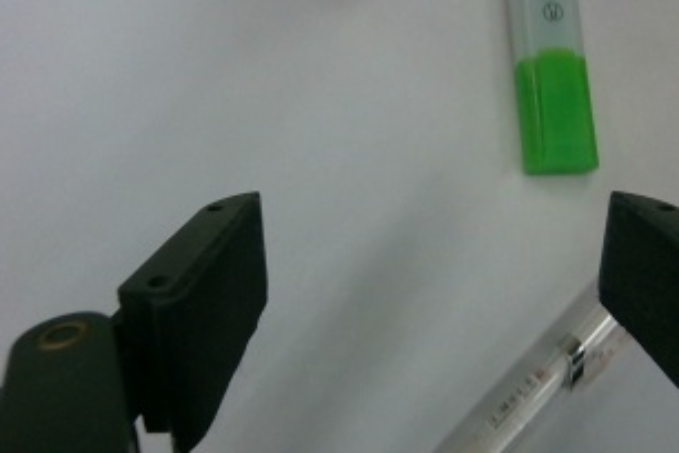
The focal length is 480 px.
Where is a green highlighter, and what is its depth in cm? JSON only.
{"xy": [553, 96], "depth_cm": 16.3}
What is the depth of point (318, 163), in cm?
17.0
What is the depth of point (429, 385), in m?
0.152
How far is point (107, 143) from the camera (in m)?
0.170
